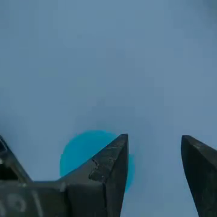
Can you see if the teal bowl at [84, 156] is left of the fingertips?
yep

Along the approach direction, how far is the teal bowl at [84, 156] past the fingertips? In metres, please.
around 0.189 m

